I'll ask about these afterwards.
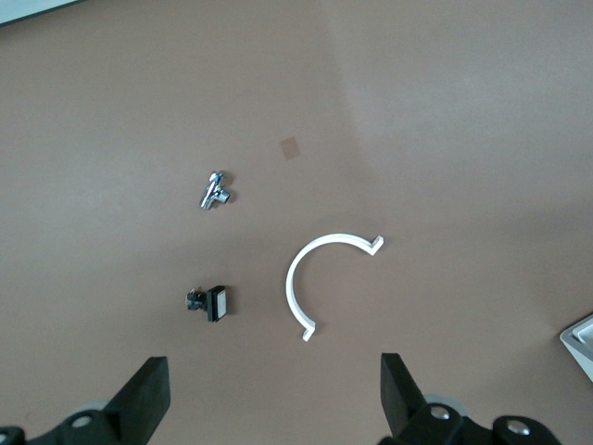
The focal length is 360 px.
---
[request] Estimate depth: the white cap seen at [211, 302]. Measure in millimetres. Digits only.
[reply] 551
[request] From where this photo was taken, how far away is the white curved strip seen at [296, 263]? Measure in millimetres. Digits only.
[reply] 549
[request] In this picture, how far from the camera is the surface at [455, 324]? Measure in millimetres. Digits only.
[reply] 551
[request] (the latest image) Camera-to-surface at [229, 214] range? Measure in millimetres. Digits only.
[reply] 560
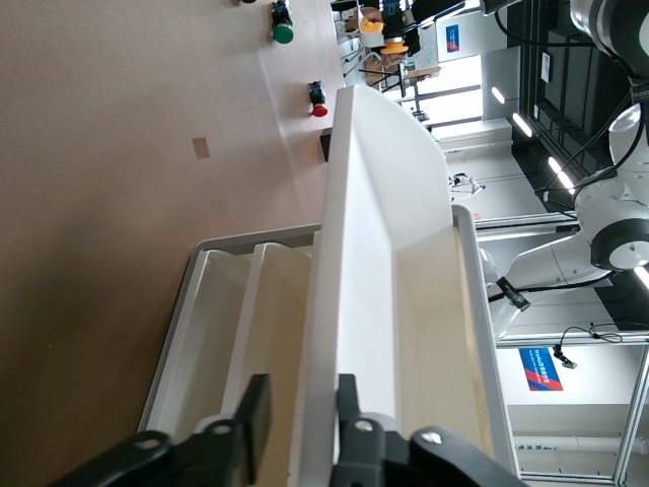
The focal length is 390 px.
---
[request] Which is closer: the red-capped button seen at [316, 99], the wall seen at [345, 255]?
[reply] wall
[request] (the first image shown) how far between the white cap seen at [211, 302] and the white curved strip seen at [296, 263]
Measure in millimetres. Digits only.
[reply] 144
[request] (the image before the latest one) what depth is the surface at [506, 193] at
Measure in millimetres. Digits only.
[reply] 515
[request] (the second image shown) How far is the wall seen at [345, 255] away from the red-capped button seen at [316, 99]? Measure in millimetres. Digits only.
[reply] 825
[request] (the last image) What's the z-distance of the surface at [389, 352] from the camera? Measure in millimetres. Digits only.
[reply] 308
